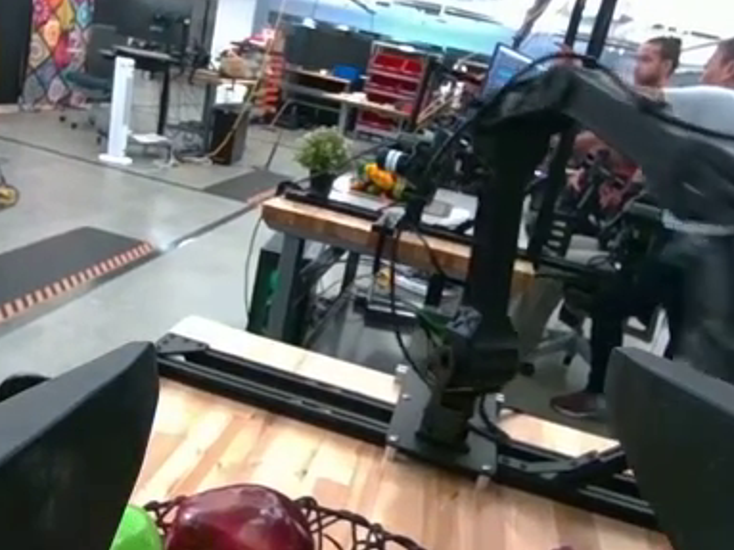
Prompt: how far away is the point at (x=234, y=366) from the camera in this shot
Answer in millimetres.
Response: 795 mm.

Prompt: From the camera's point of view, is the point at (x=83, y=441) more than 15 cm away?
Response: No.

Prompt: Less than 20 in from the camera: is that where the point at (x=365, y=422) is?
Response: No.

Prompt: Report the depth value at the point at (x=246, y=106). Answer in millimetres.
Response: 5575 mm.

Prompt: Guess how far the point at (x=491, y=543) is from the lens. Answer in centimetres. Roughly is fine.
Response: 61 cm.

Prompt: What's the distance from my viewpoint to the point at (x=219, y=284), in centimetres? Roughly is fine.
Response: 331 cm.

